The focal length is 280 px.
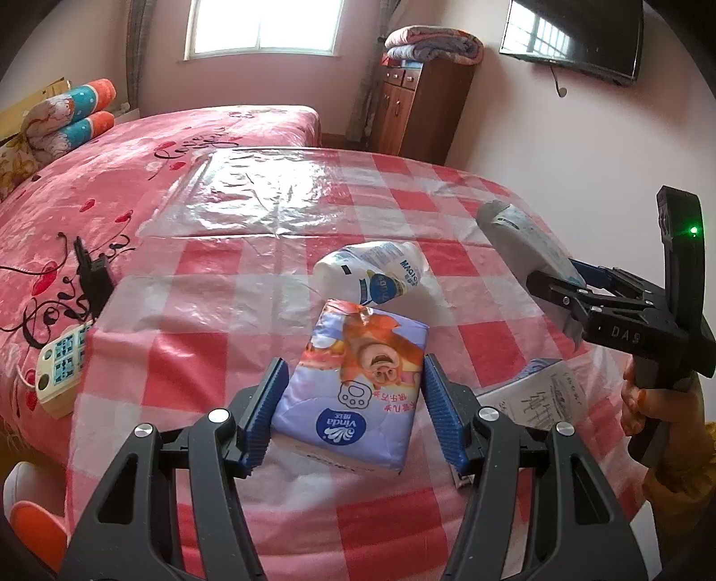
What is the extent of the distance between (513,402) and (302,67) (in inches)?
106.26

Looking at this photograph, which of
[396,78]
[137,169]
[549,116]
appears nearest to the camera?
[137,169]

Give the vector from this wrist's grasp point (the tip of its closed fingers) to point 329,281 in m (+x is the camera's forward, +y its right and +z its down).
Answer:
(0.053, -0.016, -0.041)

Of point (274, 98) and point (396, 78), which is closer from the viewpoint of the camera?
point (396, 78)

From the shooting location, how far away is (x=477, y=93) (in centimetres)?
109.9

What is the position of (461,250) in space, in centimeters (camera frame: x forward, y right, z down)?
(28.5, 11.9, -4.5)

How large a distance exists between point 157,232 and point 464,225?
35.9 centimetres

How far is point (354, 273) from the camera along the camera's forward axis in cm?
18.2

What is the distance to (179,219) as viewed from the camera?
0.240 m

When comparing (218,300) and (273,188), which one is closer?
(218,300)

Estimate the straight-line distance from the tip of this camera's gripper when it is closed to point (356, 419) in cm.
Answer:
4.3

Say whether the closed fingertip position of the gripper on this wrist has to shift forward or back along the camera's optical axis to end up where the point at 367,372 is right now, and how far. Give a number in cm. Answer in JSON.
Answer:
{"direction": "back", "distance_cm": 2.9}

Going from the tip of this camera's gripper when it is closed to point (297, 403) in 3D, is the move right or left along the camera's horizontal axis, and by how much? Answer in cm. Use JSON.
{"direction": "left", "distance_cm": 2.0}

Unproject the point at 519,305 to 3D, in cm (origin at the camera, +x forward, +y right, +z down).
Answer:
(24.3, 17.0, 1.5)

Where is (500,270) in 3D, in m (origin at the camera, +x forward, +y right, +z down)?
(0.277, 0.166, -0.023)

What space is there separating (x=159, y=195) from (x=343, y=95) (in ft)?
7.462

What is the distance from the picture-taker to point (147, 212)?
0.405 m

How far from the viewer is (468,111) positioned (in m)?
1.211

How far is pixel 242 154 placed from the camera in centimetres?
36.4

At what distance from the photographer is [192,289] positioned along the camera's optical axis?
18.6 cm

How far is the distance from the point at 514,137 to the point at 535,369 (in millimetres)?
1186

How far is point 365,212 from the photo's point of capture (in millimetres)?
298

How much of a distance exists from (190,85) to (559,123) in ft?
9.238

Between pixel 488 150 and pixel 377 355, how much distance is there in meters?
1.384

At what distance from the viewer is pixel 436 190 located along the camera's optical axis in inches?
15.11

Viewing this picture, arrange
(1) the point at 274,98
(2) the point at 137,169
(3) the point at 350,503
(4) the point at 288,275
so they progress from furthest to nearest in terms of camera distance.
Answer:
(1) the point at 274,98, (2) the point at 137,169, (4) the point at 288,275, (3) the point at 350,503
